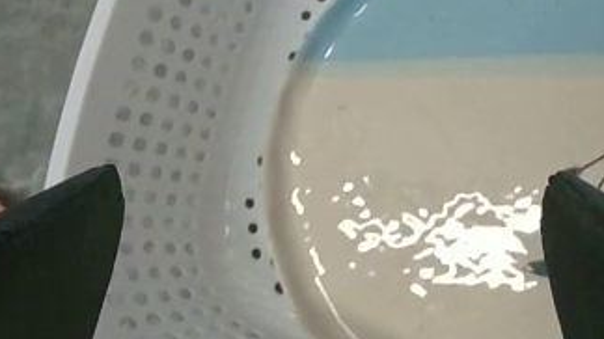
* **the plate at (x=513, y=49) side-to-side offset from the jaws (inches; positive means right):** 3
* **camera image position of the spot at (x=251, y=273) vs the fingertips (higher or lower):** lower
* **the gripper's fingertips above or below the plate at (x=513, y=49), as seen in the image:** below
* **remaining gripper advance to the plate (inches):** 5
